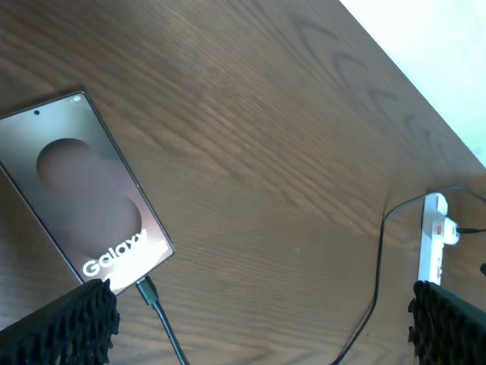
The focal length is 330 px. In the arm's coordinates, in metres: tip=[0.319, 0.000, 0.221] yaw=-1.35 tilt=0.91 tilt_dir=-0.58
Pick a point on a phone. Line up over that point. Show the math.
Phone: at (50, 143)
Spot straight below the gripper: (79, 249)
Gap right in the picture ≈ -0.026 m
Gap up in the picture ≈ 0.081 m
Picture right, in the arm's axes = (cos(yaw), sin(yaw)) = (cos(-1.35), sin(-1.35)) = (0.219, -0.976)
Picture up, in the arm's axes = (-sin(yaw), cos(yaw)) = (0.976, 0.219)
Move = gap right * picture right + gap up * picture up = -0.026 * (0.219, -0.976) + 0.081 * (0.976, 0.219) = (0.073, 0.043) m
Goal = tip + move = (0.319, 0.000) + (0.073, 0.043) = (0.392, 0.043) m
Length of the move = sqrt(0.073^2 + 0.043^2) = 0.085 m
Lined up to begin with (within 0.02 m)? 0.085 >= 0.02, so no
